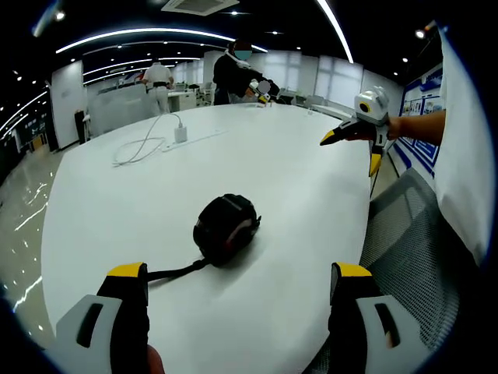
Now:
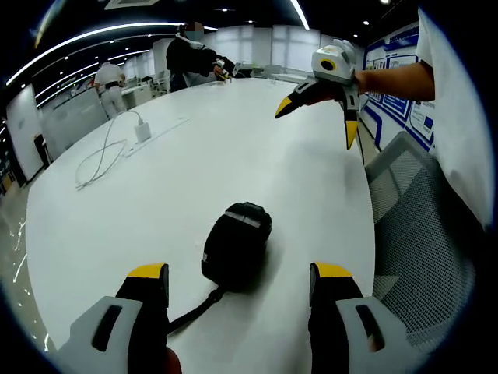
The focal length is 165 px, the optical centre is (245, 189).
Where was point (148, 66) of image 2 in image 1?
[197, 74]
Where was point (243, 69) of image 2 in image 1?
[286, 96]
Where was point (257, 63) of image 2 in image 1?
[300, 91]
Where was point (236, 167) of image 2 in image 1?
[250, 179]
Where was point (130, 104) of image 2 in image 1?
[174, 107]
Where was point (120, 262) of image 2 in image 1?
[134, 224]
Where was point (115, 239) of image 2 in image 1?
[137, 208]
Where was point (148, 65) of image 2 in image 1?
[197, 73]
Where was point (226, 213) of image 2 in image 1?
[222, 196]
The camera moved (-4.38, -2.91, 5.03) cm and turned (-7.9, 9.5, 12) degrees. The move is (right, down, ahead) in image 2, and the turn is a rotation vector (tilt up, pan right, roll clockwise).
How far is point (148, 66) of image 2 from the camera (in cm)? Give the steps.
Same point in image 1: (197, 74)
Lens distortion: too large to triangulate
Estimated depth ~ 383.3 cm
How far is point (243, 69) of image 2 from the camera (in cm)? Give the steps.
Same point in image 1: (286, 96)
Lens distortion: too large to triangulate
Estimated depth ~ 164.2 cm
